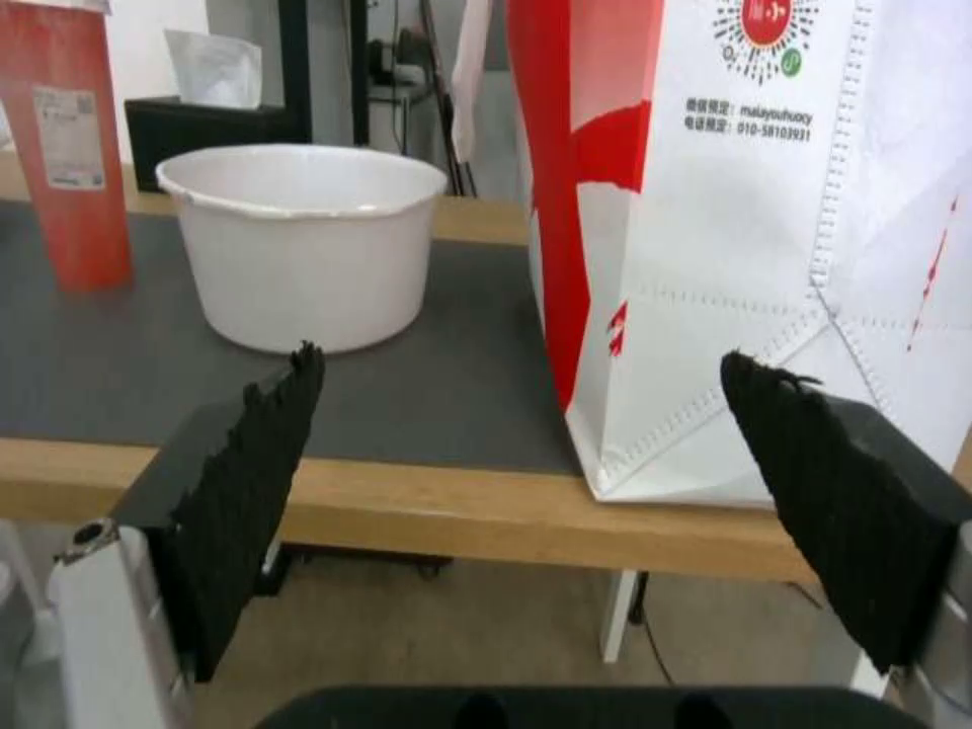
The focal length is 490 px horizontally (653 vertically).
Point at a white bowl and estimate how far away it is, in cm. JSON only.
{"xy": [309, 236], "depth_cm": 33.8}
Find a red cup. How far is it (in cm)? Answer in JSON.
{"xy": [56, 74], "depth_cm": 37.9}
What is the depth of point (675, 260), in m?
0.244
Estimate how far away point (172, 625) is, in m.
0.073
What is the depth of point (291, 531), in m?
0.283
